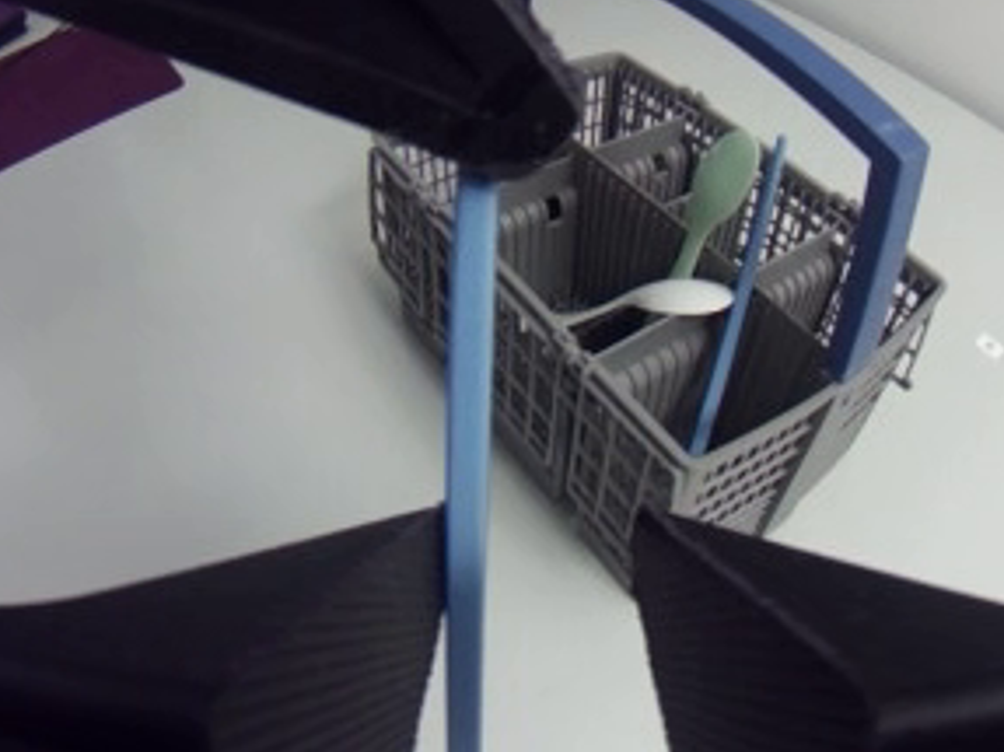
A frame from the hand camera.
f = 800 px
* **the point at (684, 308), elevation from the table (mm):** 113
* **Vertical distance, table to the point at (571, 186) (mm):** 101
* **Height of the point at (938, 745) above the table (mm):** 276
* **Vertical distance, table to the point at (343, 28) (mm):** 283
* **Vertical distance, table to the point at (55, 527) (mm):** 0
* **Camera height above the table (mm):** 318
